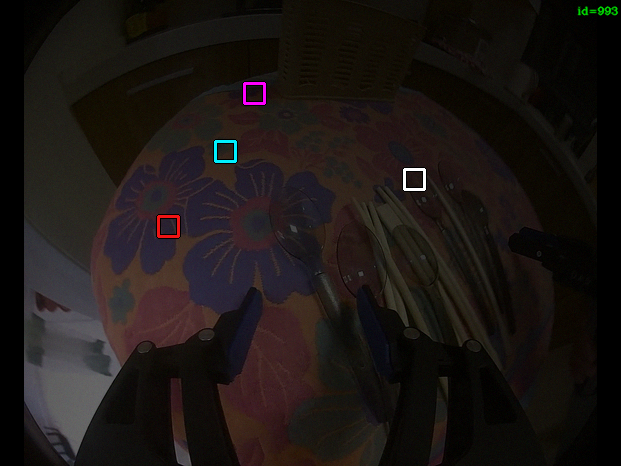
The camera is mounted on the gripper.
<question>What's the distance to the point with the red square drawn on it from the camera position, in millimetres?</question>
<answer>~138 mm</answer>
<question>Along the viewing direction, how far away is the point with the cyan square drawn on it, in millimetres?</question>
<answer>~180 mm</answer>
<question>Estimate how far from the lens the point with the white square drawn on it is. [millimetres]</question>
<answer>~197 mm</answer>
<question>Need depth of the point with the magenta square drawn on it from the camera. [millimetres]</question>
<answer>~240 mm</answer>
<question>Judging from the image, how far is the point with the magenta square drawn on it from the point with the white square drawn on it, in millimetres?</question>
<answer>~228 mm</answer>
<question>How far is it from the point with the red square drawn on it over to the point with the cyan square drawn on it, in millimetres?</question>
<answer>~86 mm</answer>
